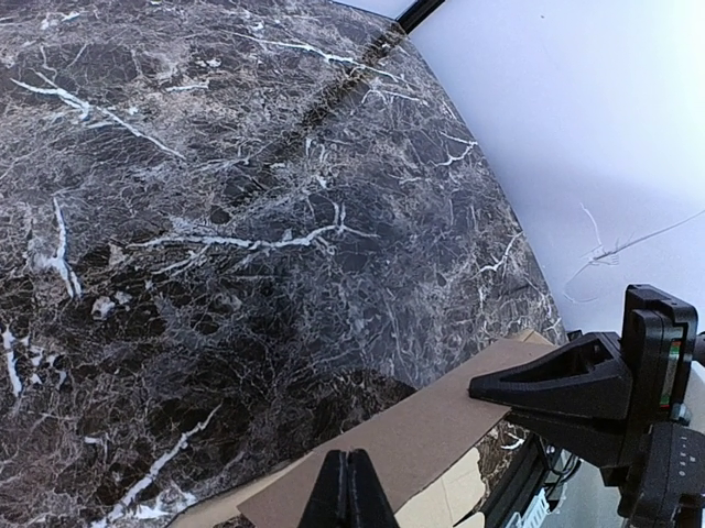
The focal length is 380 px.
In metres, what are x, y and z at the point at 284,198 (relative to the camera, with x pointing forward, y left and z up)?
(0.319, 0.050, 0.058)

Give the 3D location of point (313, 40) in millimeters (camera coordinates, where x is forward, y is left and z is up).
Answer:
(434, 39, 295)

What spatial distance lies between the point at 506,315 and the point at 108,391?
457 mm

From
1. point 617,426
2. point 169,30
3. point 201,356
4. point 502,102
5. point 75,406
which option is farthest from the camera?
point 502,102

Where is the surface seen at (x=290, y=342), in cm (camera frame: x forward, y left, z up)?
(27.5, 3.9, -5.7)

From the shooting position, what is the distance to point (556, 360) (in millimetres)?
172

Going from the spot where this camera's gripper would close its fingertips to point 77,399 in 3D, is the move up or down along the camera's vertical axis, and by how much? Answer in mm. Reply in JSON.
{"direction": "down", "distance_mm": 25}

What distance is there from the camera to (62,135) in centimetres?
21.3

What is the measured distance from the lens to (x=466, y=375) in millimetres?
193

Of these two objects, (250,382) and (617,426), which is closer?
(617,426)

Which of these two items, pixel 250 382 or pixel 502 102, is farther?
pixel 502 102

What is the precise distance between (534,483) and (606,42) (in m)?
0.696

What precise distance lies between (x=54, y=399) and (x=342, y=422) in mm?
205

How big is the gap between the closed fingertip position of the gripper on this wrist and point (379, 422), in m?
0.068

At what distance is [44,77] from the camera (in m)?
0.211

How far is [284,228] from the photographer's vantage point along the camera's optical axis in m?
0.308

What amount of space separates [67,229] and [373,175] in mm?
302

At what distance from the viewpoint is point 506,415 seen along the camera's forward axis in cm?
15.4

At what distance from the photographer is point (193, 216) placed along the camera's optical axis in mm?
262

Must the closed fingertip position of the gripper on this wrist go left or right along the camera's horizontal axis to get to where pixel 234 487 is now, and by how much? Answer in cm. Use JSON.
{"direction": "left", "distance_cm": 7.3}

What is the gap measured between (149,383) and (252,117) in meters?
0.247

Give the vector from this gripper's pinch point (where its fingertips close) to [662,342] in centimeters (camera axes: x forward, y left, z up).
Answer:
(1.9, -12.5, 2.3)

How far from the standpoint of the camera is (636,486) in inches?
4.70

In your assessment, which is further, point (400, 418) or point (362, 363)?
point (362, 363)

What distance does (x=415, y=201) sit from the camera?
0.432 meters

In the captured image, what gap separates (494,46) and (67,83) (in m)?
0.688

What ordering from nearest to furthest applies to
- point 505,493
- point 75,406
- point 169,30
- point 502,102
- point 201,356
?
point 75,406 → point 201,356 → point 169,30 → point 505,493 → point 502,102
